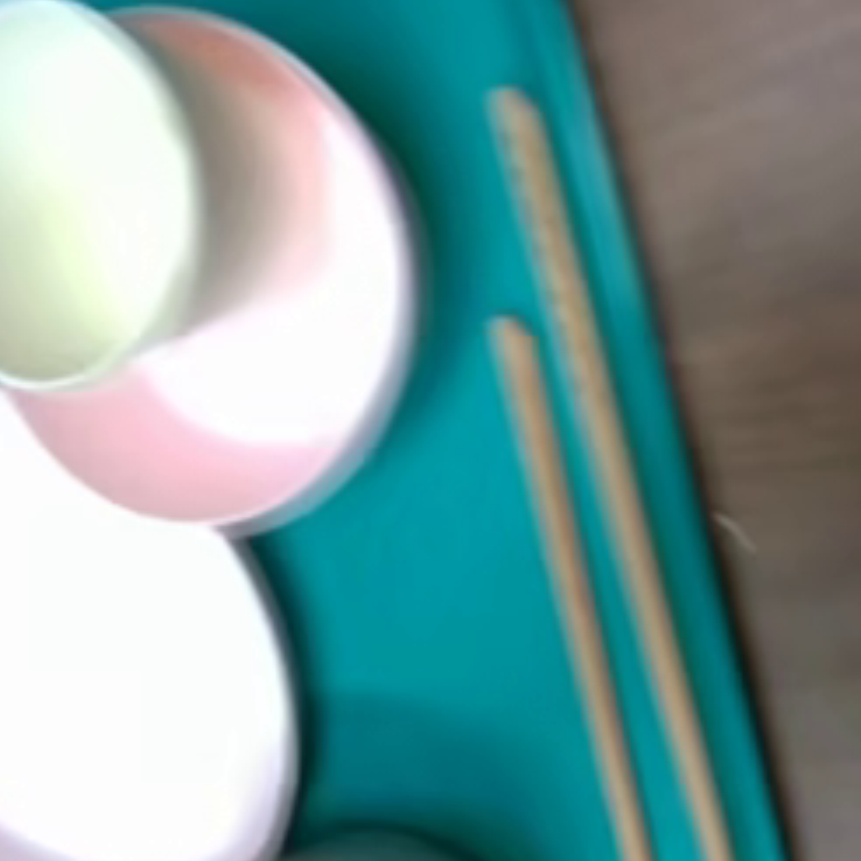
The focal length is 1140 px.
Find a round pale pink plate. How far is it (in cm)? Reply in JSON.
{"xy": [218, 435], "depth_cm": 30.4}
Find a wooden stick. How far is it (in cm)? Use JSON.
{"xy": [516, 113], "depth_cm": 26.2}
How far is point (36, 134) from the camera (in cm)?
22.5
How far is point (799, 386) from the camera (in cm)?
26.1
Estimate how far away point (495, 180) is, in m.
0.27
